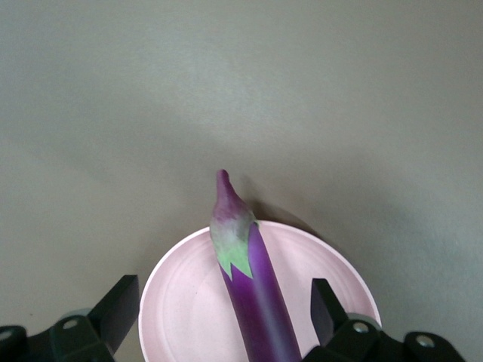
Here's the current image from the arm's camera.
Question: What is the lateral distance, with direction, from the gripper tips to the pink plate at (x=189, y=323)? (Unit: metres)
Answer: 0.040 metres left

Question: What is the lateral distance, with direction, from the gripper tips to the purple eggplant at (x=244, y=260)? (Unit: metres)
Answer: 0.010 metres right

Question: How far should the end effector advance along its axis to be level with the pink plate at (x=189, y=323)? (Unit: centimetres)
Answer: 9.6 centimetres

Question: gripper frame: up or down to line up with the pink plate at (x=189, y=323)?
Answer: down

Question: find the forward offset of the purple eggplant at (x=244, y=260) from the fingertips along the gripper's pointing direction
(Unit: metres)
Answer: 0.025 metres

